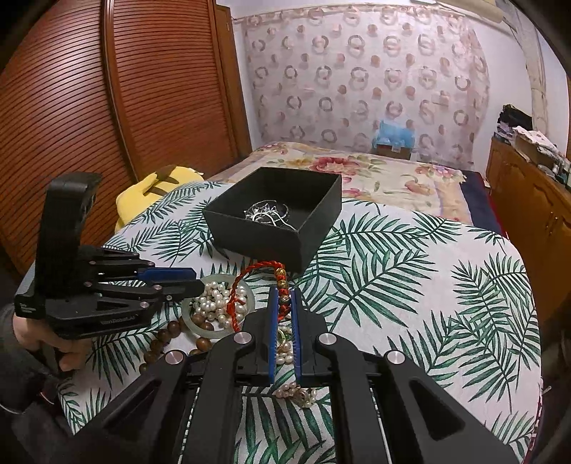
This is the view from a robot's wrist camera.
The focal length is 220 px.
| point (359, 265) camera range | 22.2cm. |
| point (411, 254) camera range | 22.2cm. |
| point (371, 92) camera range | 156.3cm. |
